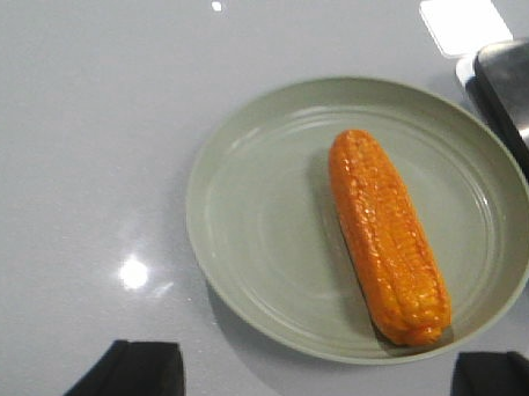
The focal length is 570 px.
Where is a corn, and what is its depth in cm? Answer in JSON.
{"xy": [403, 284], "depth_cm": 27.8}
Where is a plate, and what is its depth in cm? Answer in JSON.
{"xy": [264, 228], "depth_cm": 33.0}
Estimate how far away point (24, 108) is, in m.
0.373
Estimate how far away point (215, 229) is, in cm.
32.1
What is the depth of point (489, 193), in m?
0.346
